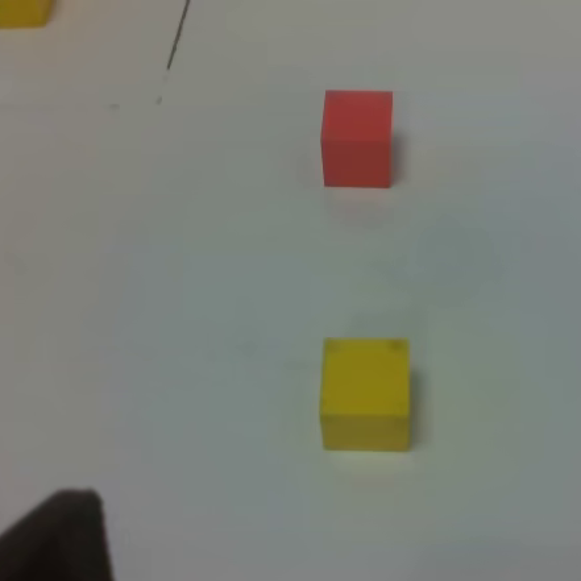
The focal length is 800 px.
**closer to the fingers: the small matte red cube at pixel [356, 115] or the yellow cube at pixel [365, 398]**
yellow cube

